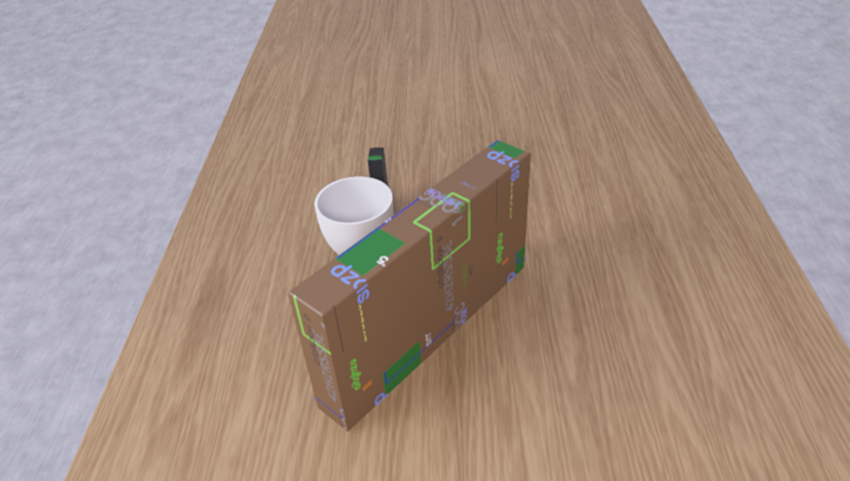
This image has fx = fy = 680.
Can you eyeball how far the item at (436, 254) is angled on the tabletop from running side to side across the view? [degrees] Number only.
49
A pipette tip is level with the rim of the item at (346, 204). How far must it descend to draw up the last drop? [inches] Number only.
1.8
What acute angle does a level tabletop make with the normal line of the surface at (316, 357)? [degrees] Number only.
0
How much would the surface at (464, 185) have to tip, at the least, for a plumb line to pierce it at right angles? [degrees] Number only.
0
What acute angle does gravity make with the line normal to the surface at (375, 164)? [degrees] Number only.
89
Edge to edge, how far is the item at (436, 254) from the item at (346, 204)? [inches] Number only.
2.7
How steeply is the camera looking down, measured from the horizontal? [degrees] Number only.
41
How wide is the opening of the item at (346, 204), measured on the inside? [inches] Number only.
2.4
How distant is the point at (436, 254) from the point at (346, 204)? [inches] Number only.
7.1
